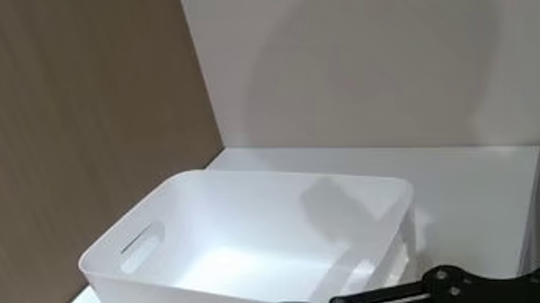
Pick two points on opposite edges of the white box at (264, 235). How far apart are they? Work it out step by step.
Real size ~ 32.5 cm
Endpoints: (97, 293), (410, 186)
Size in pixels = sqrt((410 - 97)**2 + (293 - 186)**2) = 331 px
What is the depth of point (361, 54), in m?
0.842
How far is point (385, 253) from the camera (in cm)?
54.0
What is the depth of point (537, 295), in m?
0.227
